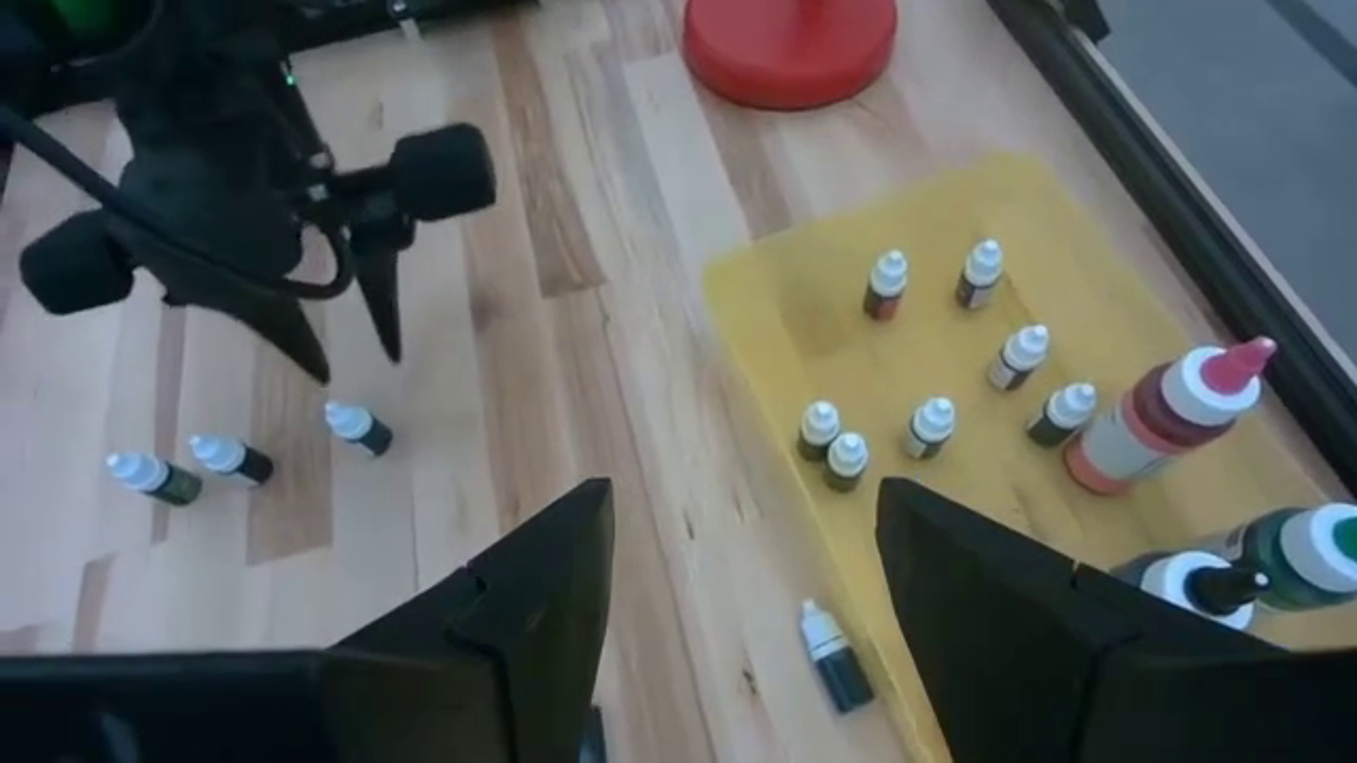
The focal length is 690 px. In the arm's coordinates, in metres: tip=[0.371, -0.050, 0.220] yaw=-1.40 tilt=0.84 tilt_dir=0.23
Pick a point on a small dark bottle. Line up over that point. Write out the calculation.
Small dark bottle: pixel (138, 469)
Going straight down, the gripper lands at: (735, 661)
Error right in the image ≈ -0.293 m
Error up in the image ≈ 0.085 m
Image right, in the arm's axes = (cos(yaw), sin(yaw)) = (cos(-1.40), sin(-1.40)) = (0.170, -0.985)
Image up, in the arm's axes = (-sin(yaw), cos(yaw)) = (0.985, 0.170)
Move = error right · image right + error up · image up = -0.293 · (0.170, -0.985) + 0.085 · (0.985, 0.170) = (0.034, 0.303) m
Goal = tip + move = (0.371, -0.050) + (0.034, 0.303) = (0.405, 0.253) m
Distance to move = √(0.034² + 0.303²) = 0.305 m
Lined up before the move (within 0.02 m)? 0.305 ≥ 0.02, so no
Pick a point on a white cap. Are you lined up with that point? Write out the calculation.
White cap: pixel (1322, 562)
Going straight down, the gripper lands at: (735, 661)
Error right in the image ≈ 0.194 m
Error up in the image ≈ 0.019 m
Image right, in the arm's axes = (cos(yaw), sin(yaw)) = (cos(-1.40), sin(-1.40)) = (0.170, -0.985)
Image up, in the arm's axes = (-sin(yaw), cos(yaw)) = (0.985, 0.170)
Move = error right · image right + error up · image up = 0.194 · (0.170, -0.985) + 0.019 · (0.985, 0.170) = (0.052, -0.188) m
Goal = tip + move = (0.371, -0.050) + (0.052, -0.188) = (0.423, -0.238) m
Distance to move = √(0.052² + (-0.188)²) = 0.195 m
Lined up (within 0.02 m)? 0.195 ≥ 0.02, so no
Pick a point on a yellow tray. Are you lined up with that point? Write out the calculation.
Yellow tray: pixel (808, 348)
Going straight down, the gripper lands at: (735, 661)
Error right in the image ≈ 0.046 m
Error up in the image ≈ 0.162 m
Image right, in the arm's axes = (cos(yaw), sin(yaw)) = (cos(-1.40), sin(-1.40)) = (0.170, -0.985)
Image up, in the arm's axes = (-sin(yaw), cos(yaw)) = (0.985, 0.170)
Move = error right · image right + error up · image up = 0.046 · (0.170, -0.985) + 0.162 · (0.985, 0.170) = (0.167, -0.018) m
Goal = tip + move = (0.371, -0.050) + (0.167, -0.018) = (0.538, -0.068) m
Distance to move = √(0.167² + (-0.018)²) = 0.168 m
Lined up (within 0.02 m)? 0.168 ≥ 0.02, so no
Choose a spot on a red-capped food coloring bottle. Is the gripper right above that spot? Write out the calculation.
Red-capped food coloring bottle: pixel (1179, 410)
Going straight down, the gripper lands at: (735, 661)
Error right in the image ≈ 0.170 m
Error up in the image ≈ 0.077 m
Image right, in the arm's axes = (cos(yaw), sin(yaw)) = (cos(-1.40), sin(-1.40)) = (0.170, -0.985)
Image up, in the arm's axes = (-sin(yaw), cos(yaw)) = (0.985, 0.170)
Move = error right · image right + error up · image up = 0.170 · (0.170, -0.985) + 0.077 · (0.985, 0.170) = (0.105, -0.154) m
Goal = tip + move = (0.371, -0.050) + (0.105, -0.154) = (0.476, -0.204) m
Distance to move = √(0.105² + (-0.154)²) = 0.186 m
Lined up (within 0.02 m)? 0.186 ≥ 0.02, so no
